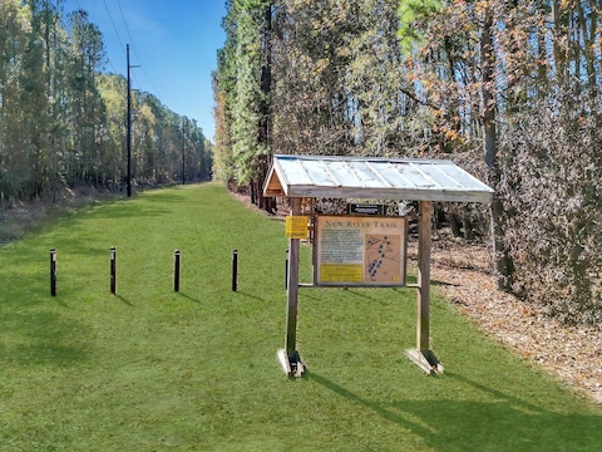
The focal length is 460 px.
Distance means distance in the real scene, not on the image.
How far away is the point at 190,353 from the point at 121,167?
186ft

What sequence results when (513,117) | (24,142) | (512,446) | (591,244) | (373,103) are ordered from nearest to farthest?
(512,446) < (591,244) < (513,117) < (373,103) < (24,142)

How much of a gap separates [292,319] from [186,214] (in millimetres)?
19364

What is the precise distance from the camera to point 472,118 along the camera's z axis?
11.5 meters

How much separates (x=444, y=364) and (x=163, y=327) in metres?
4.45

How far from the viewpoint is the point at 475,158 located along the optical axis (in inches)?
432

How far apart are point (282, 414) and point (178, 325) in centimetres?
332

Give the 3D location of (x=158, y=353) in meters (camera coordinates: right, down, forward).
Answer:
(-2.07, 1.85, 6.60)

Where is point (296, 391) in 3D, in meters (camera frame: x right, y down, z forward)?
(-0.06, 2.01, 5.68)

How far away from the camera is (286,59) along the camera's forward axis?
21.1 m

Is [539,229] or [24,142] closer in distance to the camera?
[539,229]

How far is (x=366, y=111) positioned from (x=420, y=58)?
217 cm

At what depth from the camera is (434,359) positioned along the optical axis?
669 centimetres

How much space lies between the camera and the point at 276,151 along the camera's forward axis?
22.8m

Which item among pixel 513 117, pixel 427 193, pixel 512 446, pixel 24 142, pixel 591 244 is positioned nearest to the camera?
pixel 512 446

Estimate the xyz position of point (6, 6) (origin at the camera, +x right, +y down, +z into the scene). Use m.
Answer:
(-14.40, -10.72, 21.78)

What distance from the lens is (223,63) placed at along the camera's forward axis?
41.0 m

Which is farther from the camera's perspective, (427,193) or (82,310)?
(82,310)

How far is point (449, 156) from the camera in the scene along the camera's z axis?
11.4 m

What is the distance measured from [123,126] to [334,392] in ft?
197

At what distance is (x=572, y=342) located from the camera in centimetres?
789

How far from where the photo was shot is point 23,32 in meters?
23.8

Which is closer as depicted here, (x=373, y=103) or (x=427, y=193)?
(x=427, y=193)
